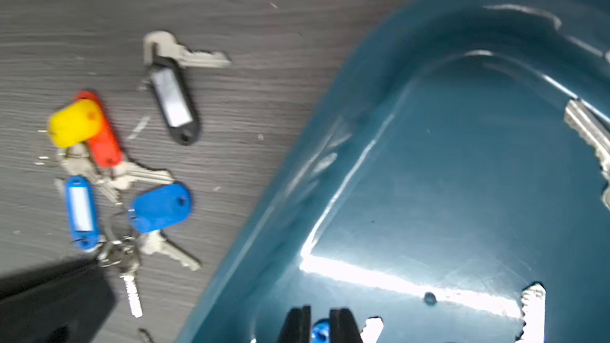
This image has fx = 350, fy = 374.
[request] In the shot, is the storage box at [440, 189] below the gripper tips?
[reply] no
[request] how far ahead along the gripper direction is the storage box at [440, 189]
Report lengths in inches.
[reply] 2.7
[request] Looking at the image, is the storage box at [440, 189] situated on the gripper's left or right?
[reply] right
